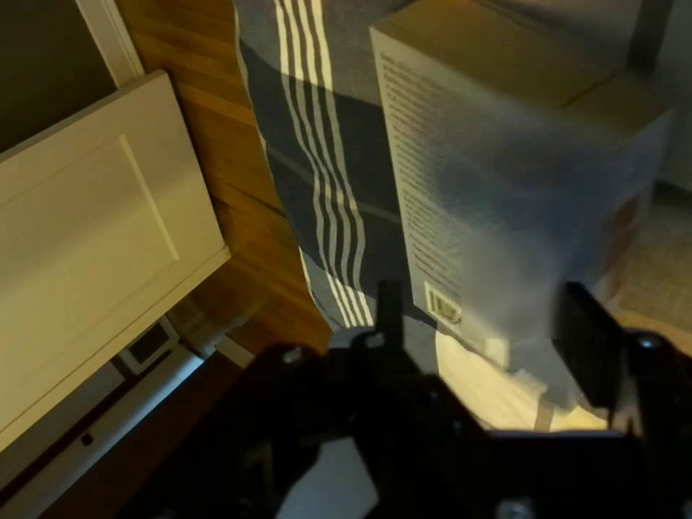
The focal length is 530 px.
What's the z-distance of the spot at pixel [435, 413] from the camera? roughly 91 millimetres
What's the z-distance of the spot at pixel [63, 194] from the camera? roughly 1626 millimetres
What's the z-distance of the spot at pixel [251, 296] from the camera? roughly 2692 millimetres
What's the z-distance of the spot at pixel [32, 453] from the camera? roughly 3932 millimetres
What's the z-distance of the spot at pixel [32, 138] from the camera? roughly 1507 millimetres
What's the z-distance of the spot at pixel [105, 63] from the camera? roughly 1667 millimetres
